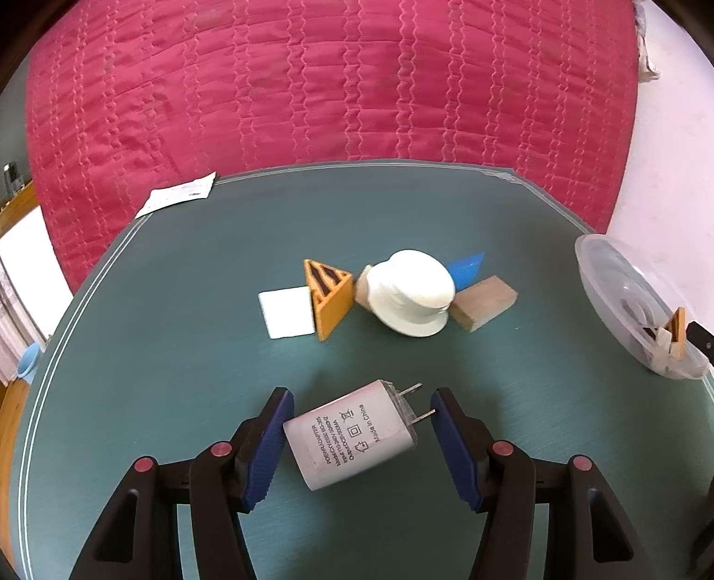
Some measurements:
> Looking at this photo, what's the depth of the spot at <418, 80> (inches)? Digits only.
17.1
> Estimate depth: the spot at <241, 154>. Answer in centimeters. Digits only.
47.4
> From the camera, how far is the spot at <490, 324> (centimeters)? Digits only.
20.0
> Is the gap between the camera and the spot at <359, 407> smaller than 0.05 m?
nope
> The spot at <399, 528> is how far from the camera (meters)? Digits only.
0.099
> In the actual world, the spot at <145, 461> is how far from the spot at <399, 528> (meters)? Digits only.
0.112
